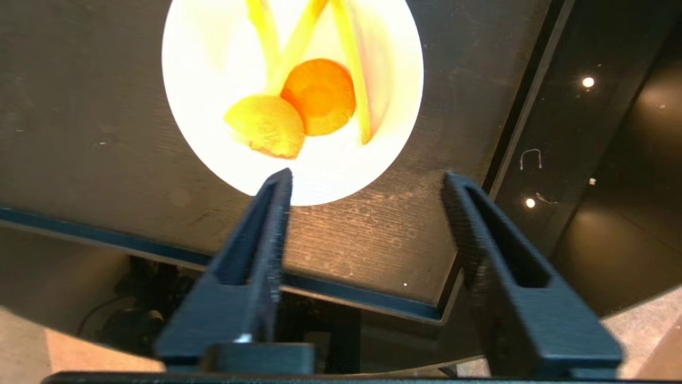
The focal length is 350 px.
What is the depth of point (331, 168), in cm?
19.1
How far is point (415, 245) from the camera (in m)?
0.236
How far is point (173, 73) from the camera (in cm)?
16.5
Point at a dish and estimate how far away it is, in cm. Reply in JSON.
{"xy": [212, 80], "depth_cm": 18.6}
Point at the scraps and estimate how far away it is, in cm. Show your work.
Location: (319, 96)
Edge pixels: (297, 24), (297, 155)
Apparent span = 155 - 24 = 131 px
True span ≈ 7.0 cm
Distance = focal length · true span / apparent span = 350 · 7.0 / 131 = 18.7 cm
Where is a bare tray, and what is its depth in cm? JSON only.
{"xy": [80, 107], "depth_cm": 22.6}
